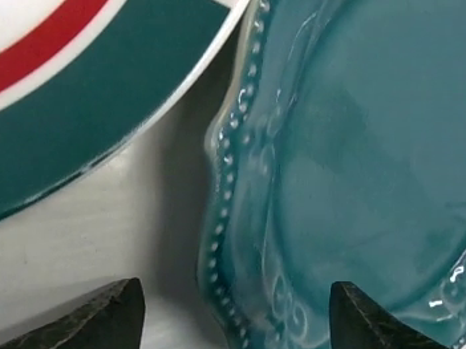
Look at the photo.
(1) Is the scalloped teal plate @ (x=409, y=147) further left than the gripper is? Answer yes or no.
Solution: No.
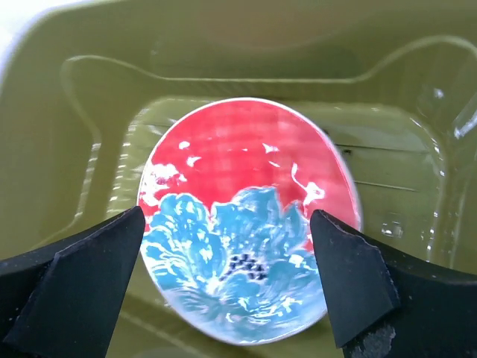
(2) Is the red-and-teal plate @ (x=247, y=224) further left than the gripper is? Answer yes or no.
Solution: No.
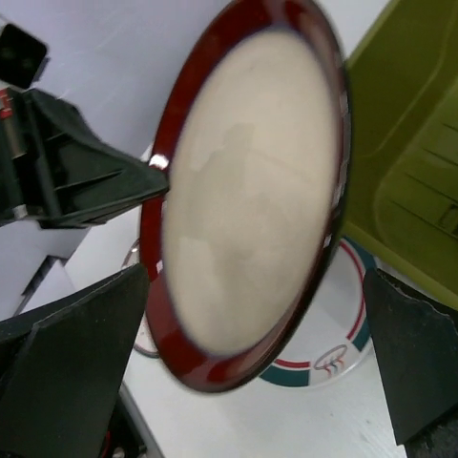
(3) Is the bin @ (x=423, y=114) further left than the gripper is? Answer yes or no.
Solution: No.
